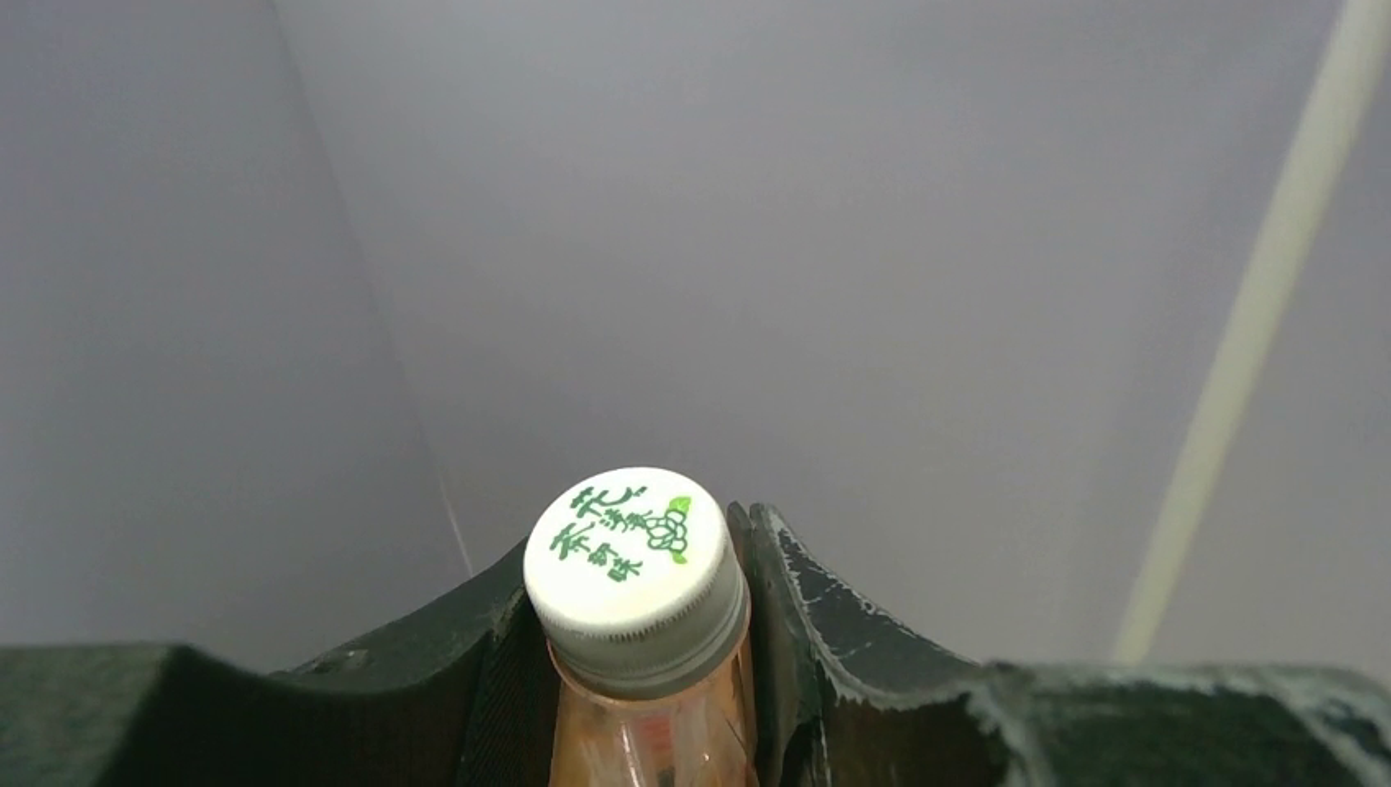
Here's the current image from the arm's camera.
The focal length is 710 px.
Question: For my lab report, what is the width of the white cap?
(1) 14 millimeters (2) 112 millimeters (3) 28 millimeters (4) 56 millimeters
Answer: 3

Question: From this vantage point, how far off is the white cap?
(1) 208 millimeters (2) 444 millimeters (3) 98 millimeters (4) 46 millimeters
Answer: 3

